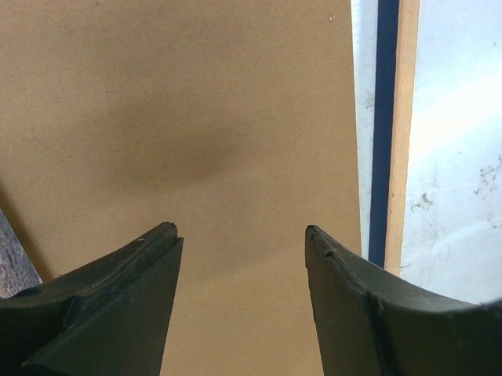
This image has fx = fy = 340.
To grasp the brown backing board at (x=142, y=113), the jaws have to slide left.
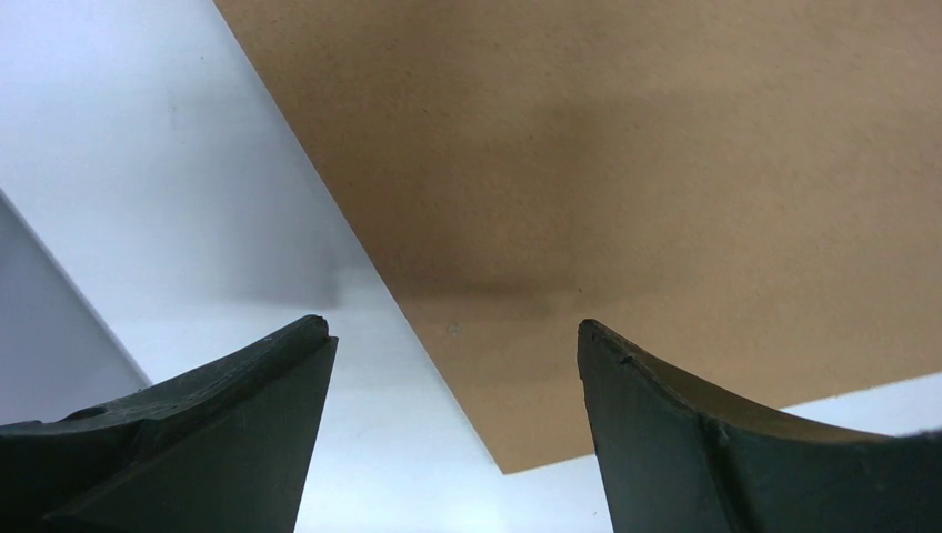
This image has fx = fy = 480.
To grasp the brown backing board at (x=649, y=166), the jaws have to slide right.
